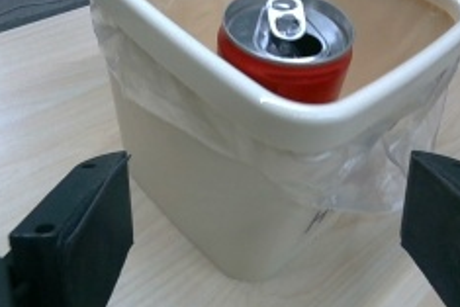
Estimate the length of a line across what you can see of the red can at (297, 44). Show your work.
Real span ≈ 5.4 cm
Edges: (223, 18), (350, 64)
Apparent span = √((350 − 223)² + (64 − 18)²) = 135 px
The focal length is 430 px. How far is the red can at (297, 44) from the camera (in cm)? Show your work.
Depth = focal length × real span / apparent span = 430 × 5.4 / 135 = 17.2 cm
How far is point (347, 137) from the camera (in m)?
0.160
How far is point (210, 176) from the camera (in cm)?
20.6
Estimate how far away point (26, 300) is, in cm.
6.6
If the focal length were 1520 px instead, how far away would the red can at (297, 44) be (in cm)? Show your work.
Depth = focal length × real span / apparent span = 1520 × 5.4 / 135 = 60.8 cm
